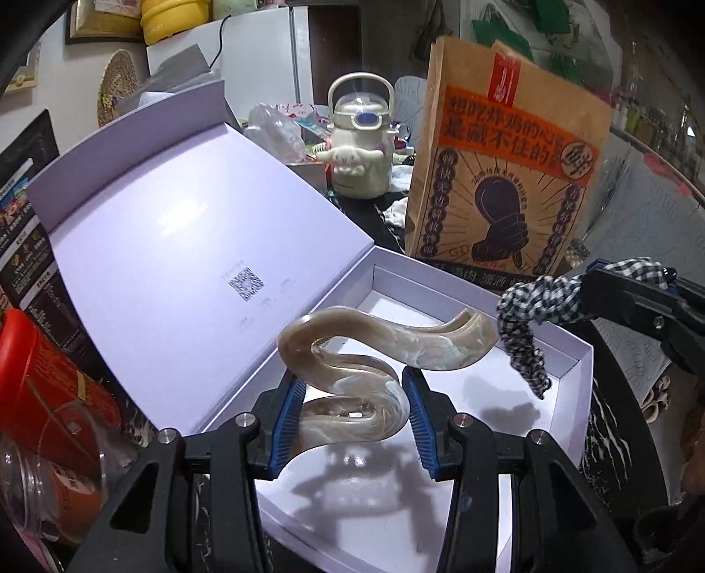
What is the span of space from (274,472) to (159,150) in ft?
0.922

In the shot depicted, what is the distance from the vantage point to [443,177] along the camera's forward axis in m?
0.177

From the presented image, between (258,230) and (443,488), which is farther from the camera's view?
(258,230)

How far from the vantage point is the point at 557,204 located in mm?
165

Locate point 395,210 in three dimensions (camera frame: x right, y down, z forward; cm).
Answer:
(6.3, -12.7, 37.2)

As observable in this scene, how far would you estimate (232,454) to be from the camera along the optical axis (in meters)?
0.060

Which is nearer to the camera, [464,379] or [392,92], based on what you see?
[464,379]

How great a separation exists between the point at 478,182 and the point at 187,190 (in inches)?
9.16

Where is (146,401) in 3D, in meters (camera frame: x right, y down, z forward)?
(-0.125, 0.063, 0.120)

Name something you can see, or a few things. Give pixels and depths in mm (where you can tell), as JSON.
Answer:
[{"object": "cream character kettle", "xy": [359, 146], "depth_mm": 322}, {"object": "clear cup", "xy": [49, 476]}, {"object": "marbled beige S-shaped hair clip", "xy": [396, 343], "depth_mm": 102}]

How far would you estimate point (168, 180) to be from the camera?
0.586 ft

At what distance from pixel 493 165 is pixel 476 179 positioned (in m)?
0.018

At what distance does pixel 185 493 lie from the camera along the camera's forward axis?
0.050m

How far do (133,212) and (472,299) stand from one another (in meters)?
0.290

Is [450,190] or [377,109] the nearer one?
[450,190]

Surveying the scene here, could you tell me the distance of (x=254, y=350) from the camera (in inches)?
6.38

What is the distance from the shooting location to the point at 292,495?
14.9 cm

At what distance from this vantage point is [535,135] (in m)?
0.133
